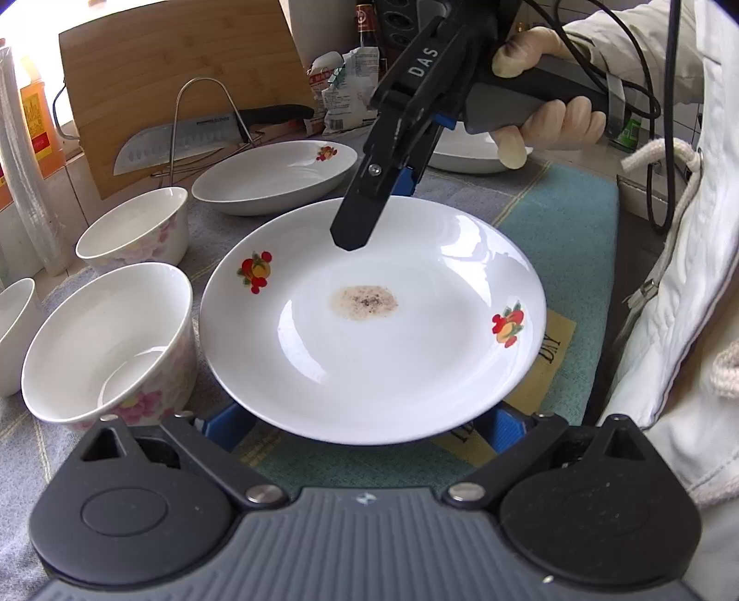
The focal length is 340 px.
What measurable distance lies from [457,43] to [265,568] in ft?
0.614

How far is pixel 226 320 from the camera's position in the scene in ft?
0.546

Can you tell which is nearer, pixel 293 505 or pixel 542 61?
pixel 293 505

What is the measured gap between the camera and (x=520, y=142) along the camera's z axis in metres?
0.171

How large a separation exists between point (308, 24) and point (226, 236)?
519mm

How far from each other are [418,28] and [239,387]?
0.793 ft

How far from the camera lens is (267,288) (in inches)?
7.83

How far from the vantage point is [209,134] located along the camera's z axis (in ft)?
1.207

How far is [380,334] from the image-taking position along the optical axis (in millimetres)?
180

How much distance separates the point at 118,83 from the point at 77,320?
32.7 centimetres

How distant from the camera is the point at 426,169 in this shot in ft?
1.260

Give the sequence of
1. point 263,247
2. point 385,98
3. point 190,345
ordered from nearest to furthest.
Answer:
point 385,98, point 190,345, point 263,247

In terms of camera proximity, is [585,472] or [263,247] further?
[263,247]

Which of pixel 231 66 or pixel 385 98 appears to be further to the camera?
pixel 231 66

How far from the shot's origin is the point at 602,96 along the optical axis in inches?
5.90

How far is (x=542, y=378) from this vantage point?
0.166 m

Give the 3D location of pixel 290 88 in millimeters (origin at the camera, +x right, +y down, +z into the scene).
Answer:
(-117, -343, 445)

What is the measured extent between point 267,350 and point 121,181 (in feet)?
1.067

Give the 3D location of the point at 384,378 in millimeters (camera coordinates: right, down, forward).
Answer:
(9, 32, 158)

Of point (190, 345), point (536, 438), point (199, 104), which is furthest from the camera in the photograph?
point (199, 104)

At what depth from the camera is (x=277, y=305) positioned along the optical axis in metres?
0.196

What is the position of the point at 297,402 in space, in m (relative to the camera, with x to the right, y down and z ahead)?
(-0.029, 0.039, 0.139)

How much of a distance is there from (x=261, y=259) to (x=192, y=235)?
0.151 m
